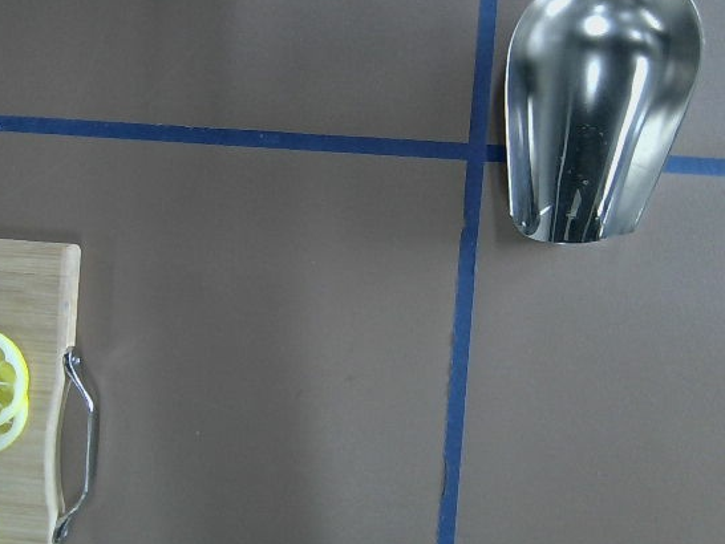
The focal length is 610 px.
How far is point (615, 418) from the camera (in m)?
0.357
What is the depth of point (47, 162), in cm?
37.7
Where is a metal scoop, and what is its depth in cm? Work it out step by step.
Pixel: (592, 98)
Edge pixels: (508, 55), (688, 104)
Size in the image = √((688 - 508)² + (104 - 55)²) = 187 px
Real size ≈ 9.7 cm
Distance = focal length × real size / size in the image = 610 × 9.7 / 187 = 31.6 cm
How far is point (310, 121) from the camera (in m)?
0.367
